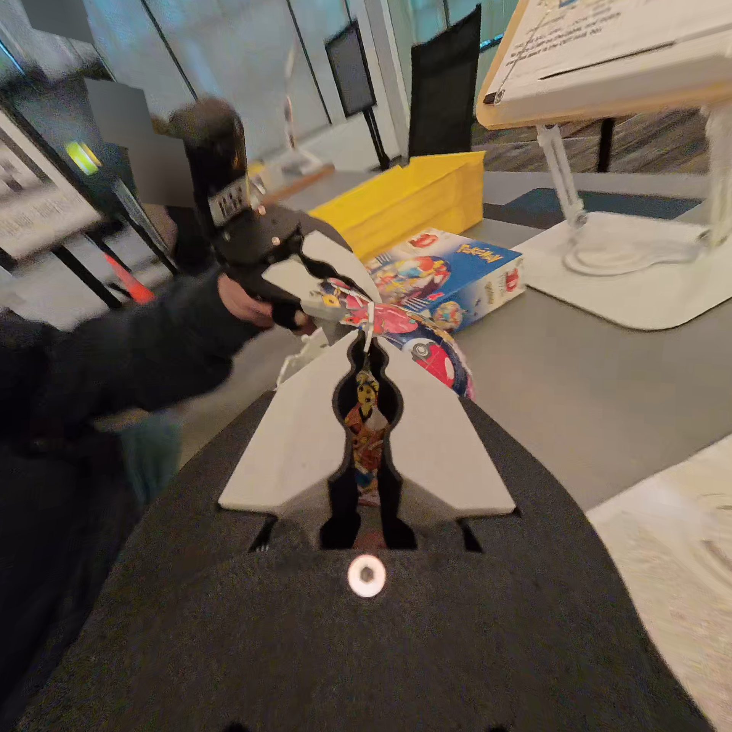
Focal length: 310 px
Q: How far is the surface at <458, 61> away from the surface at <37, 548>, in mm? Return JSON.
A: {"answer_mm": 1544}
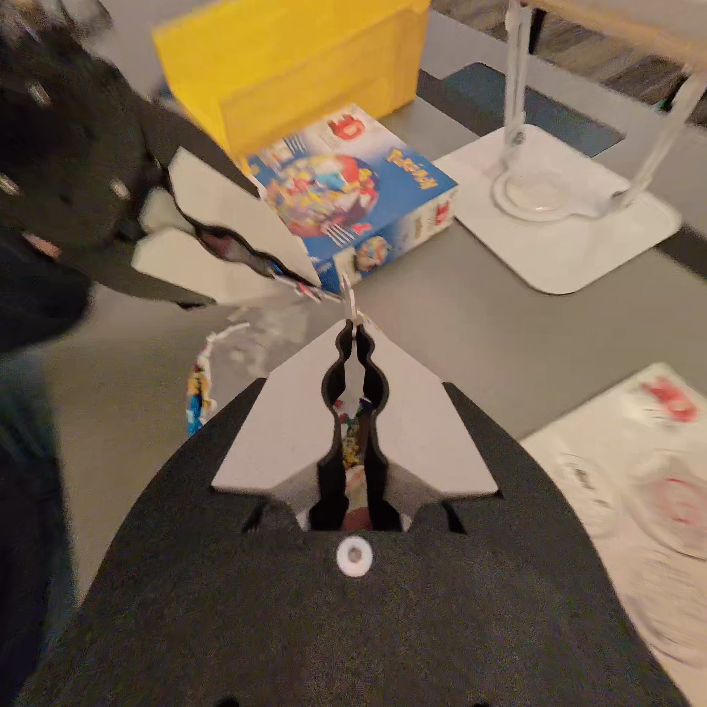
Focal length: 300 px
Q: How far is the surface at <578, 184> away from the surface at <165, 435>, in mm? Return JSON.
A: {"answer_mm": 490}
